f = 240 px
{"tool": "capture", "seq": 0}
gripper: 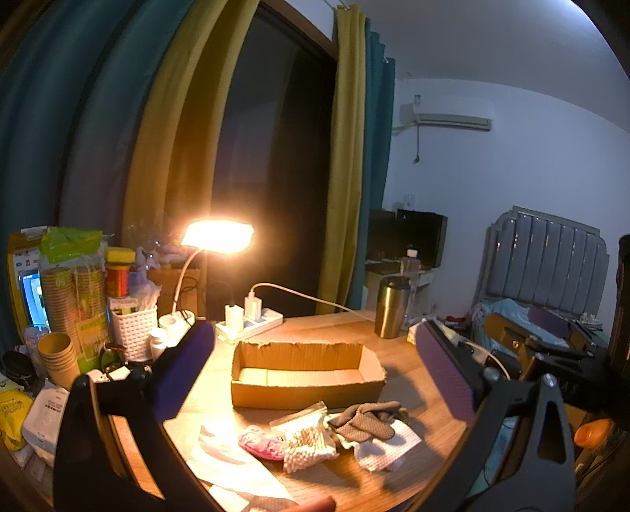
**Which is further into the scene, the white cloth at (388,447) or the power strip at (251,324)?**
the power strip

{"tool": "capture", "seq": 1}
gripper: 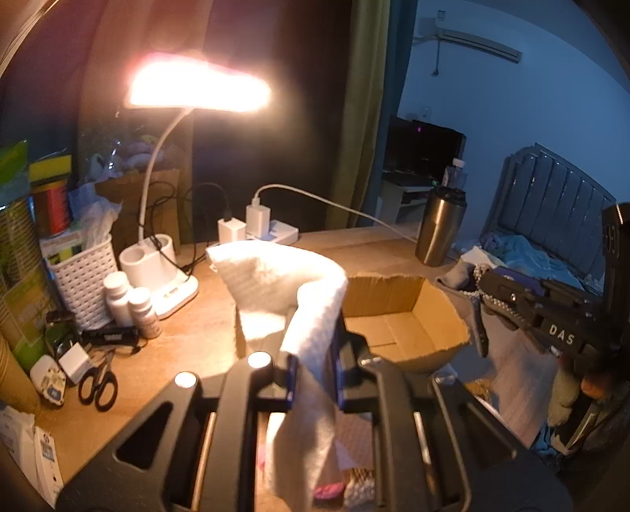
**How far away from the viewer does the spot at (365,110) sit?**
Approximately 83.7 centimeters.

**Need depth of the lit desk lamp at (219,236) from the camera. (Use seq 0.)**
Somewhere near 37.5 centimeters.

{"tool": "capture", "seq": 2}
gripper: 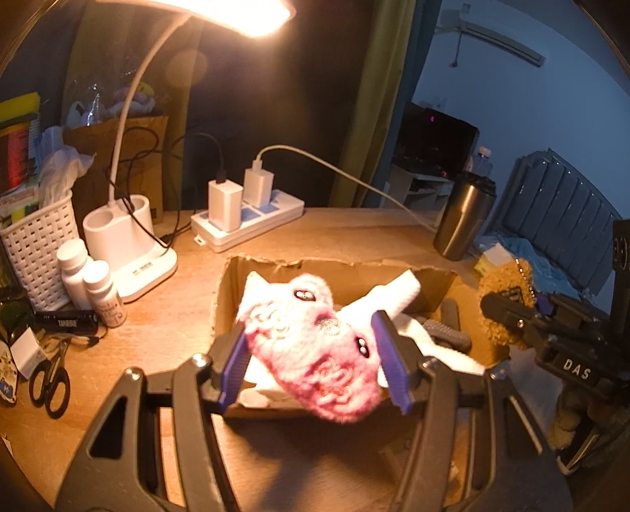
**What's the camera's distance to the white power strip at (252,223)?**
Roughly 33.1 centimeters.

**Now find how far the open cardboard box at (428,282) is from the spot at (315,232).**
Approximately 20.4 centimeters.

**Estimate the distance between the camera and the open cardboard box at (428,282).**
It's roughly 25.4 centimeters from the lens.

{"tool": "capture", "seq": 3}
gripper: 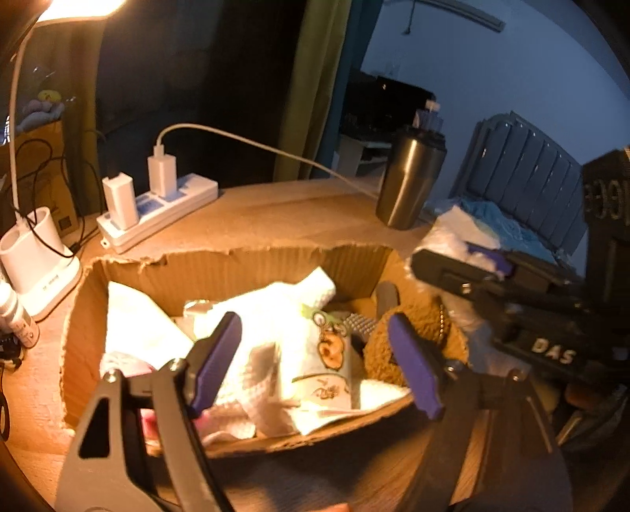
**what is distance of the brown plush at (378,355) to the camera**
It's roughly 15.0 centimeters from the lens.

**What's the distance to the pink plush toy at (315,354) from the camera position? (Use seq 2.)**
About 8.6 centimeters from the camera.

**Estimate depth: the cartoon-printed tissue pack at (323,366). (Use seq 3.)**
I'd say 12.6 centimeters.

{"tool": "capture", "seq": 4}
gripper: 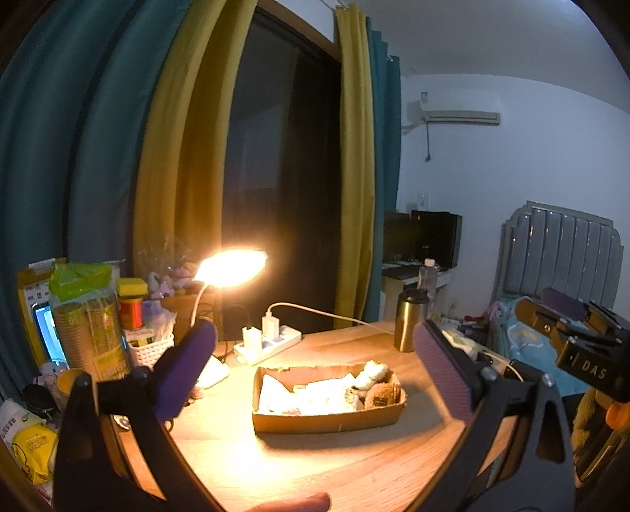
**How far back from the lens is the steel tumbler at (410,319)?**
I'd say 57.1 centimeters.

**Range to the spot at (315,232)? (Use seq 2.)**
Looks like 39.6 centimeters.

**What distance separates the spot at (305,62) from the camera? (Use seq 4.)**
The depth is 115.0 centimeters.

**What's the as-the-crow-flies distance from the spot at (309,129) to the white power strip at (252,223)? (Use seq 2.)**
Roughly 57.8 centimeters in a straight line.

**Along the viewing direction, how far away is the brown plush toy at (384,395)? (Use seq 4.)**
It's 35.7 centimeters away.

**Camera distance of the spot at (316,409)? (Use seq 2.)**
Depth: 8.0 centimeters.

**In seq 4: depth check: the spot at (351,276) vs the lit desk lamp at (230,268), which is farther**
I think the spot at (351,276).

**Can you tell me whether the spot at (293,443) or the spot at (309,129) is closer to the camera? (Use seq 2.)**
The spot at (293,443) sits closer.

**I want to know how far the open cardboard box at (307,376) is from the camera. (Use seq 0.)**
Roughly 44.0 centimeters.

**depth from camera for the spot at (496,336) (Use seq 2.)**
Estimated at 14.0 centimeters.

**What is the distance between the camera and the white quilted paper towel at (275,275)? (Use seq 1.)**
I'd estimate 12.9 centimeters.

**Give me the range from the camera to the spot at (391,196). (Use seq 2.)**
Around 120.9 centimeters.

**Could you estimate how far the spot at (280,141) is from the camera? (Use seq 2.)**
Around 71.3 centimeters.

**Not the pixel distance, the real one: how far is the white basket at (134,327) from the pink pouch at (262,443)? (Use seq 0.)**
They're about 31.3 centimeters apart.

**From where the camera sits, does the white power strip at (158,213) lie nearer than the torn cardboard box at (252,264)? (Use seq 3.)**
No.

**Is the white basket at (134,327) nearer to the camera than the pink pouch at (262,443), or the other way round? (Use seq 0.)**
The pink pouch, by the look of it.

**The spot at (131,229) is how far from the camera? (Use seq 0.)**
It's roughly 50.6 centimeters from the lens.

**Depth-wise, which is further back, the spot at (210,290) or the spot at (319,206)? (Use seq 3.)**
The spot at (319,206).

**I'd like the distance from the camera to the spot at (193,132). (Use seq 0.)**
Maybe 56.6 centimeters.

